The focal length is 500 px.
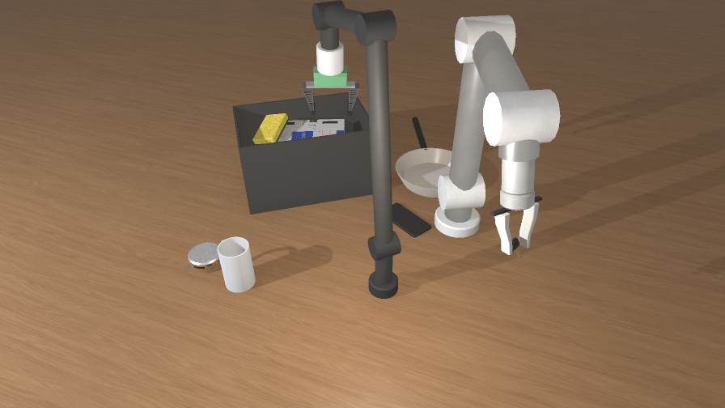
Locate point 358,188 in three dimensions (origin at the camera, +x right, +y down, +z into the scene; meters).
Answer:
(-0.013, -0.047, 1.497)

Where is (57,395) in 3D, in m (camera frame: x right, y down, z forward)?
(-0.600, 0.377, 0.992)

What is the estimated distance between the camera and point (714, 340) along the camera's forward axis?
3.566ft

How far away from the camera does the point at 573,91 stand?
2.10 m

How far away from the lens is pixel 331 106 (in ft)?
5.25

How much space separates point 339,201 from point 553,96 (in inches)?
30.31

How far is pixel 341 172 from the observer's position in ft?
4.75

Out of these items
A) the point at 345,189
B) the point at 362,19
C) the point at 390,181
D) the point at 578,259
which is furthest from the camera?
the point at 345,189

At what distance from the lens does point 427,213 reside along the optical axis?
1450 mm

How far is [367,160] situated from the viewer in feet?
4.75

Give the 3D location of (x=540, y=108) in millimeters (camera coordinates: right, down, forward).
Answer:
(302, -162, 853)

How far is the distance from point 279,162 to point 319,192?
0.16 metres

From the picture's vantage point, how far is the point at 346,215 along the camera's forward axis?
144.4cm

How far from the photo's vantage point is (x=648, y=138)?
5.869ft

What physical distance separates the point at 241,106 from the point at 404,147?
56.9 cm

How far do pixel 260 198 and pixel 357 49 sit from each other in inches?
53.17

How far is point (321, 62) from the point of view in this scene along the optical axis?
3.673 feet

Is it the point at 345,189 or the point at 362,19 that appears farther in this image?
the point at 345,189

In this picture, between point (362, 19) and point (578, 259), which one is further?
point (578, 259)

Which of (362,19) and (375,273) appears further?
(375,273)

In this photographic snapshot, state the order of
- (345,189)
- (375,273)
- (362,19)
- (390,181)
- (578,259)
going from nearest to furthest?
(362,19), (390,181), (375,273), (578,259), (345,189)

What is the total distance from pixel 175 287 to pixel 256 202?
33.1cm

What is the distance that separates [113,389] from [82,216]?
0.64m
